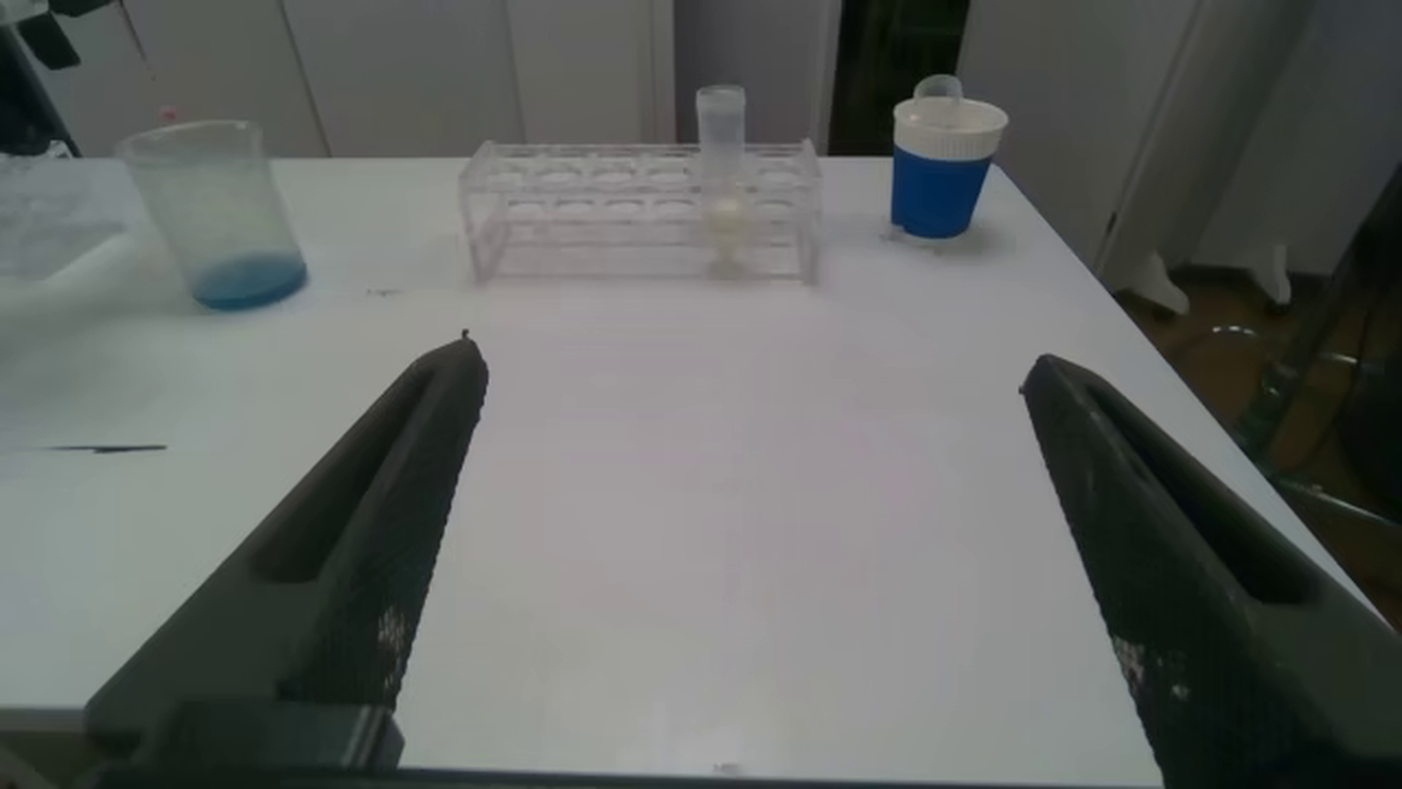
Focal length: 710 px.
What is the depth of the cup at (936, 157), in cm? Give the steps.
True size ≈ 6.8 cm
Endpoints: (894, 142), (985, 176)
Size in pixels = √((985 − 894)² + (176 − 142)²) = 97 px
Distance from the camera = focal length × true size ÷ size in pixels = 710 × 6.8 ÷ 97 = 49.8 cm
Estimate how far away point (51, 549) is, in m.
0.319
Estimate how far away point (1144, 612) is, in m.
0.087
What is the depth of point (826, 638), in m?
0.281
